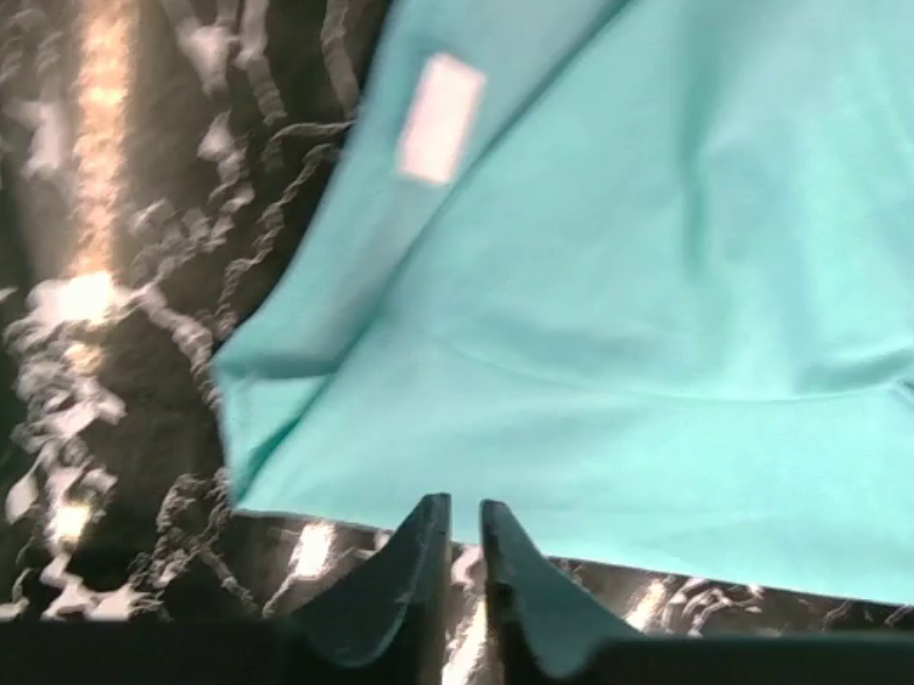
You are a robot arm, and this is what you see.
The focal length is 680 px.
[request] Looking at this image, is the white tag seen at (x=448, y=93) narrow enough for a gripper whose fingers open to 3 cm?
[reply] Yes
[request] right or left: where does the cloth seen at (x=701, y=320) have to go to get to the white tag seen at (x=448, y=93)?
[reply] left
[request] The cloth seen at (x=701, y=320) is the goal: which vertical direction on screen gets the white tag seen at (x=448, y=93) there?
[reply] down
